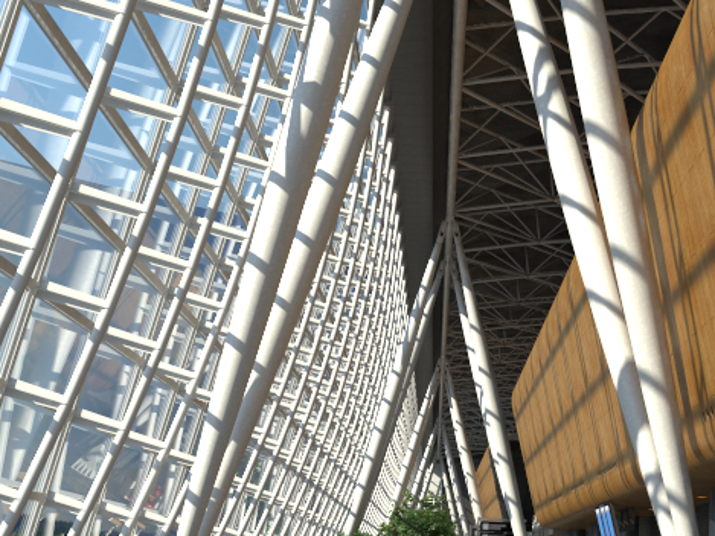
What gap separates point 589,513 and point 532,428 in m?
7.81

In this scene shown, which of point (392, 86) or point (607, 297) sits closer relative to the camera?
point (607, 297)

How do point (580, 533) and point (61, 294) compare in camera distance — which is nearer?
point (61, 294)

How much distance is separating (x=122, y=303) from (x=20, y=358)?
3.45 m

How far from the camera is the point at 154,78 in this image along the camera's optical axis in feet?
56.6

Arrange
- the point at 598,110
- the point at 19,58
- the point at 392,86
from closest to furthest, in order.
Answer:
the point at 19,58
the point at 598,110
the point at 392,86

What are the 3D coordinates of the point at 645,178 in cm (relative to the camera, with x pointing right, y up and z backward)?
(397, 121, -1878)

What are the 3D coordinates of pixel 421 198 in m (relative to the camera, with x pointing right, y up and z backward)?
(2.20, 2.31, -46.80)

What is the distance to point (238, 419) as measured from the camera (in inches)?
807

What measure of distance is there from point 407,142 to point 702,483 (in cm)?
2133

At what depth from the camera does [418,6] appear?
31443 mm

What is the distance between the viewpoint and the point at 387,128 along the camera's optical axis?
123 ft

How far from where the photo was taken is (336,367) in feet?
119

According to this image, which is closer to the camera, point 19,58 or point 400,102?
point 19,58

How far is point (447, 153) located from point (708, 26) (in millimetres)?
29562

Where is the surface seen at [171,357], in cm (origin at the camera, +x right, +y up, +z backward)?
(-301, -145, -2190)

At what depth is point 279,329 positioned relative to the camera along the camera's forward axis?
2107 cm

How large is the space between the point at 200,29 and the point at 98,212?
351 centimetres

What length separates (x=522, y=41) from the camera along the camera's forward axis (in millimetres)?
23229

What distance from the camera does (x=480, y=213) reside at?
2269 inches

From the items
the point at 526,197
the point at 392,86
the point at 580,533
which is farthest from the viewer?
the point at 526,197

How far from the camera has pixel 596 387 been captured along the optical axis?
26.8m

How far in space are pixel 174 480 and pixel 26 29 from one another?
13.1m
